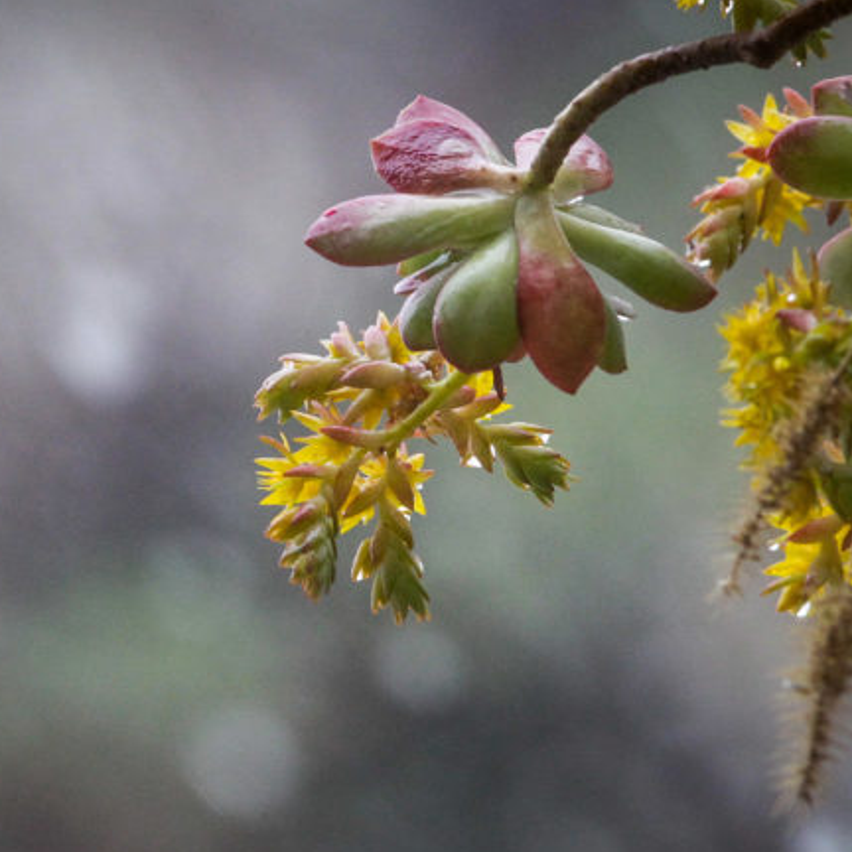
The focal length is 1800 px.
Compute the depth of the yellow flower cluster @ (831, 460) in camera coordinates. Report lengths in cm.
21.5 cm

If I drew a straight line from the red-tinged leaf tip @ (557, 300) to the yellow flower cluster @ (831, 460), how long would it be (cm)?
4.1 cm

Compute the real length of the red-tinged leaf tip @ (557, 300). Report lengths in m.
0.026 m

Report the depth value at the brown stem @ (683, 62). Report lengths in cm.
23.0 cm

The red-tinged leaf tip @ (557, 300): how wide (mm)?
11 mm

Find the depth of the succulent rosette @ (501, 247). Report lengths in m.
0.245 m

